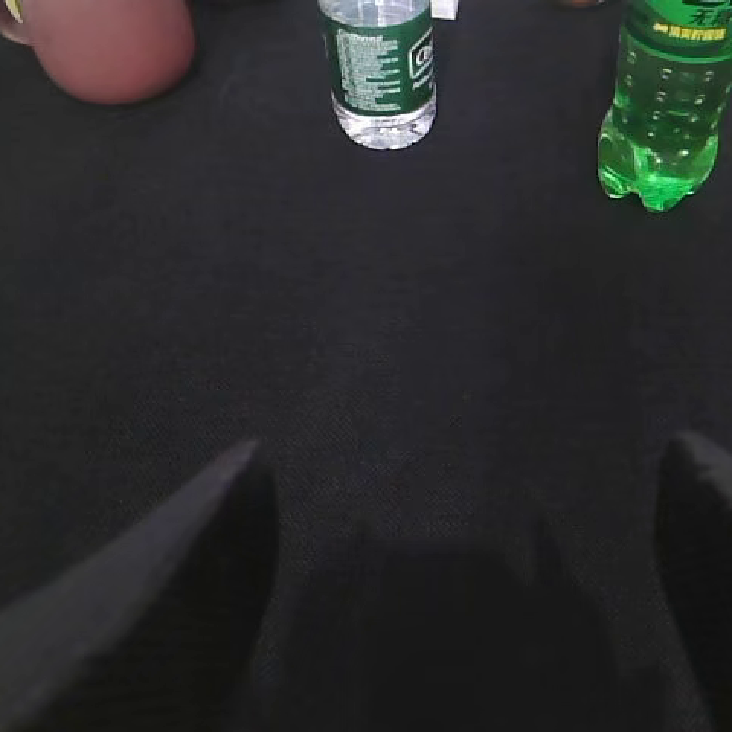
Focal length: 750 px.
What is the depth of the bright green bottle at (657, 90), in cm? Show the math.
Actual span ≈ 4.6 cm
Edge pixels: (615, 77), (724, 111)
Span in pixels = √((724 - 615)² + (111 - 77)²) = 114 px
Depth = focal length · actual span / span in pixels = 750 · 4.6 / 114 = 30.3 cm
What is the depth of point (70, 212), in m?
0.339
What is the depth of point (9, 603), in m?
0.240
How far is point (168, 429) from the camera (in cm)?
27.5
